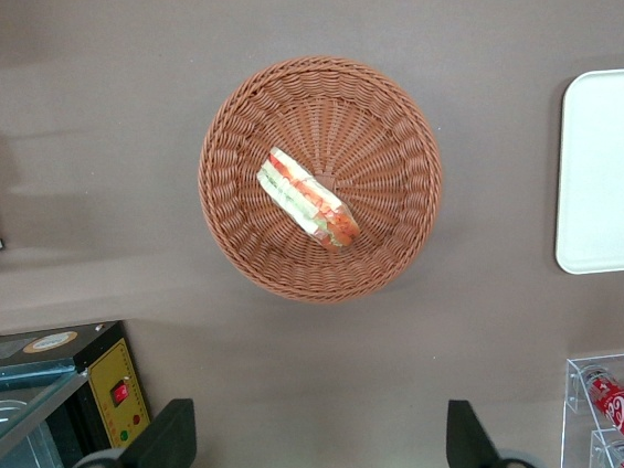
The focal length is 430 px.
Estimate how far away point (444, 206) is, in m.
0.583
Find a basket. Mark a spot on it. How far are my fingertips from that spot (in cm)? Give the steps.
Where the fingertips would meet: at (324, 406), depth ≈ 16.3 cm
Basket: at (233, 121), depth ≈ 50.9 cm
Ahead = object depth − fingertip depth = 50.9 − 16.3 = 34.6 cm
Right of the fingertips ≈ -13.4 cm
Down from the fingertips ≈ -22.8 cm
Straight-line distance = √(ahead² + right² + down²) = √(34.6² + (-13.4)² + (-22.8)²) = 43.5 cm
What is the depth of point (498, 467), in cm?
10.6
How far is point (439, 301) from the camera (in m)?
0.622
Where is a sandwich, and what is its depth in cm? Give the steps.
Pixel: (307, 198)
Edge pixels: (291, 218), (321, 185)
Size in pixels = √((321 − 291)² + (218 − 185)²) = 45 px
Real size ≈ 4.9 cm
Distance from the camera = focal length × real size ÷ size in pixels = 430 × 4.9 ÷ 45 = 46.8 cm
